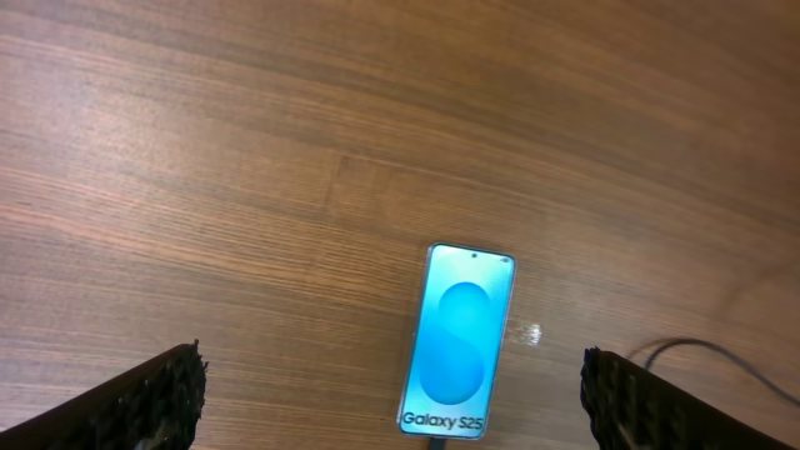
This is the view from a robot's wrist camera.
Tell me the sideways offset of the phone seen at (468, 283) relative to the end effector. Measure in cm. Estimate: 5.1 centimetres right.
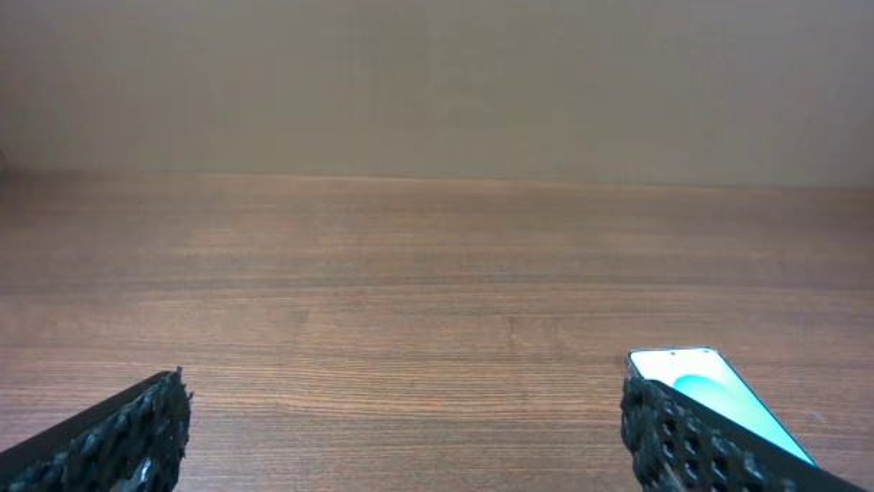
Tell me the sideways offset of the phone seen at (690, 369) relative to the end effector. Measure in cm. Estimate: 19.6 centimetres right.
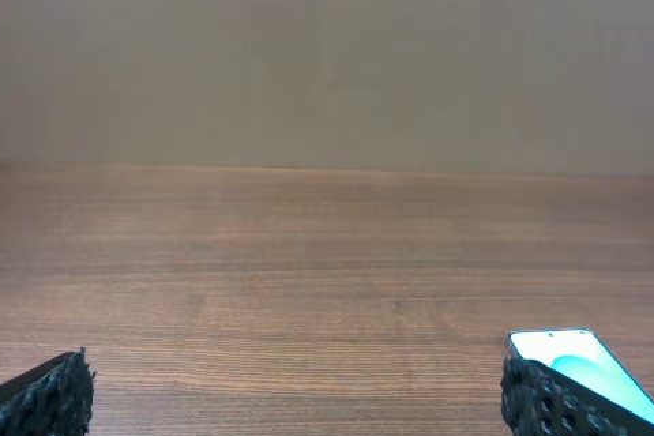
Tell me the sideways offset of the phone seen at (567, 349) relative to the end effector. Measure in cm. Estimate: 19.6 centimetres right.
